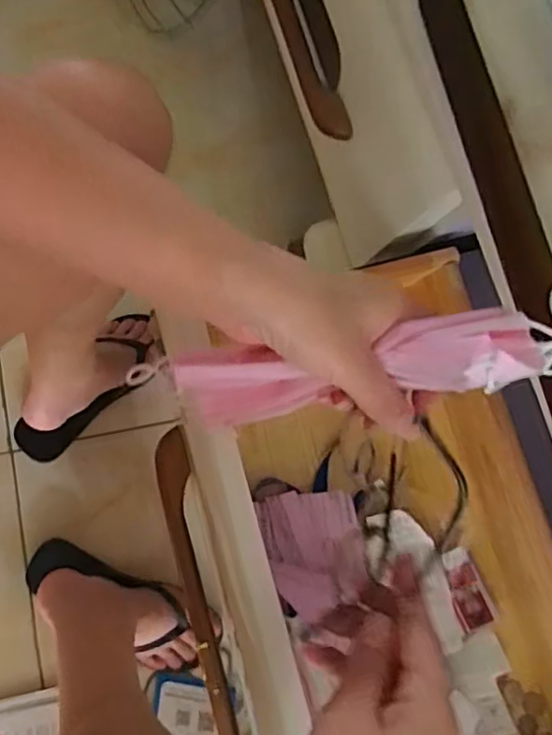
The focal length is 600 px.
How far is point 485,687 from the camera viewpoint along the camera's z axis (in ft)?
1.947

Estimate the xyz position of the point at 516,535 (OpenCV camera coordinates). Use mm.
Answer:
(203, 147, 620)

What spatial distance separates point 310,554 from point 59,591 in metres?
0.276

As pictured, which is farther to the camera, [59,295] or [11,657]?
[11,657]

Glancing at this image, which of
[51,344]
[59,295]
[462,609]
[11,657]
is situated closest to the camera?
[59,295]

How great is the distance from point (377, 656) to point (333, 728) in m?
0.042

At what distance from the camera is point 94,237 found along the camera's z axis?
28.1cm

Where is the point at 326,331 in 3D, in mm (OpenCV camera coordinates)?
(20, -19, 310)

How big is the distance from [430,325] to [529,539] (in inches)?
14.36

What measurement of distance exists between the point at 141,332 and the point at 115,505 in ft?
0.750

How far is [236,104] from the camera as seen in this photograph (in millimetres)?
951

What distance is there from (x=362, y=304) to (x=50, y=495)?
59.3 centimetres

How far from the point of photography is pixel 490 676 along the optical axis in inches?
23.30

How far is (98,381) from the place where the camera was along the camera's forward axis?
2.198ft

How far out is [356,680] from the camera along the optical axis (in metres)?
0.319

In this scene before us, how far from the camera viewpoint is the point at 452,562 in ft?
1.970

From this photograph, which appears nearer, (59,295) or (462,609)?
(59,295)

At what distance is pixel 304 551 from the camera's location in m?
0.559

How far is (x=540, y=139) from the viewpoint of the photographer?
39.4cm

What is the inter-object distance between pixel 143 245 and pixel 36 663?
24.43 inches

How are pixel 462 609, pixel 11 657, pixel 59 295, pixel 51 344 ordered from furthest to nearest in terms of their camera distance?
pixel 11 657 → pixel 462 609 → pixel 51 344 → pixel 59 295

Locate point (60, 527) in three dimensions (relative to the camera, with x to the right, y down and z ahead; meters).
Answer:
(-0.287, 0.206, 0.759)
